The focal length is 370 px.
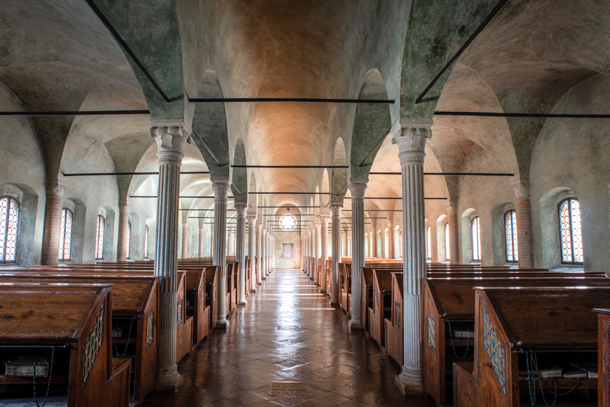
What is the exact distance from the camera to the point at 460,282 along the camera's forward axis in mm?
4462

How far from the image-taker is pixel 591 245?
29.2ft

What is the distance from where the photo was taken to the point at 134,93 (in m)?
9.55

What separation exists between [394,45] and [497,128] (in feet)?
21.8

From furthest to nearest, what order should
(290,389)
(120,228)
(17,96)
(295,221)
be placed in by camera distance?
(295,221)
(120,228)
(17,96)
(290,389)

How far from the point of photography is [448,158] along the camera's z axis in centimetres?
1456

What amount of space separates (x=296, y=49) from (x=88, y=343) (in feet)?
26.4

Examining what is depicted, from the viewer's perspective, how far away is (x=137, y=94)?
9.57 metres

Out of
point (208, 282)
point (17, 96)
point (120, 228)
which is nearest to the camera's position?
point (208, 282)

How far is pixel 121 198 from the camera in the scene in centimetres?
1549

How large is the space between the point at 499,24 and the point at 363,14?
86.8 inches

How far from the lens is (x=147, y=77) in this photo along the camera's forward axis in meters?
4.53

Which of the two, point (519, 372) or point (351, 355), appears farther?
point (351, 355)

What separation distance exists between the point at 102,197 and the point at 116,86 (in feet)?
21.6

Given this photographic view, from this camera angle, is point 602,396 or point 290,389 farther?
point 290,389

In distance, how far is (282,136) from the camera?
15.1 m

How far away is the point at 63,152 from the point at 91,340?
31.7 ft

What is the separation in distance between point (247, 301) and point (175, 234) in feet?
24.2

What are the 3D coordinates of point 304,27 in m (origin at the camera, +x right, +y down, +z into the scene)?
(-0.01, -3.81, 8.17)

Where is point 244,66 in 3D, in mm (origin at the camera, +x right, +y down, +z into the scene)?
(-1414, -3172, 8714)

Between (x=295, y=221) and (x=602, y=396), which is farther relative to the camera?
(x=295, y=221)

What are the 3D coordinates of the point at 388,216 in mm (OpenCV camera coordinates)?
(5350, 859, 24208)

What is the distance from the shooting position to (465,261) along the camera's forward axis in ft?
50.9
